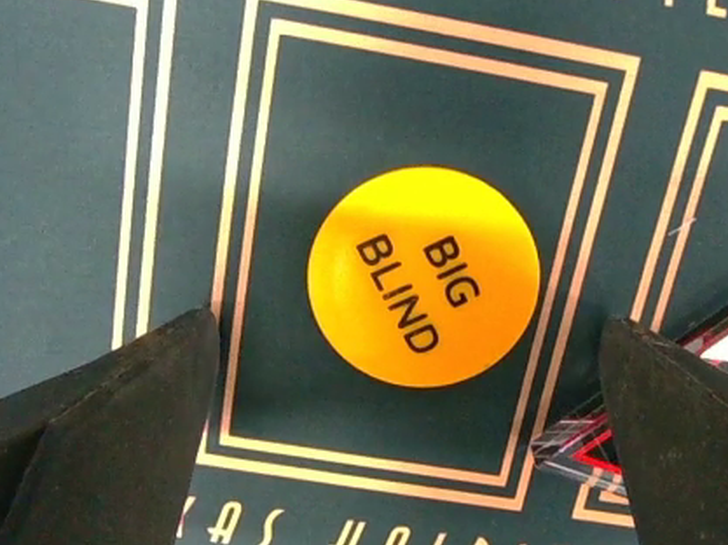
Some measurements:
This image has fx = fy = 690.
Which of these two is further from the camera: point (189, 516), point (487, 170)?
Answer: Point (189, 516).
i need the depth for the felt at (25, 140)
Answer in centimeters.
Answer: 14.3 cm.
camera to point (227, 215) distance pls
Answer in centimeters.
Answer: 14.6 cm.
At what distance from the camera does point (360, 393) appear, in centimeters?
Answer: 15.8 cm.
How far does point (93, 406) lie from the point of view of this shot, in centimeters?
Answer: 9.7 cm.
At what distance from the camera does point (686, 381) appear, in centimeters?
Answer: 10.1 cm.
